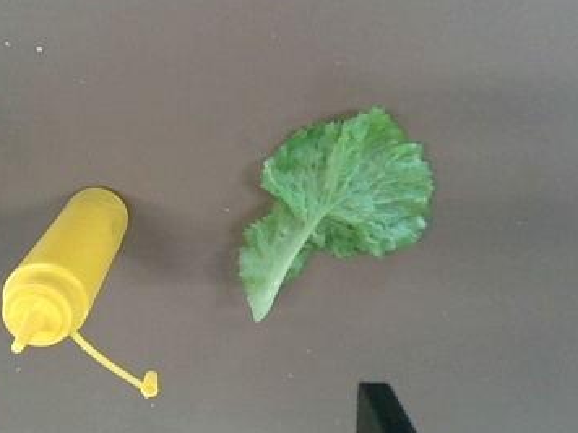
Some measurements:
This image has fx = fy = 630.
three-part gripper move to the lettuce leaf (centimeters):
10.4 right, 1.7 up and 28.4 forward
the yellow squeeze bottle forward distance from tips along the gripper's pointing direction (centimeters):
16.2
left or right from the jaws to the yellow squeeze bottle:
left
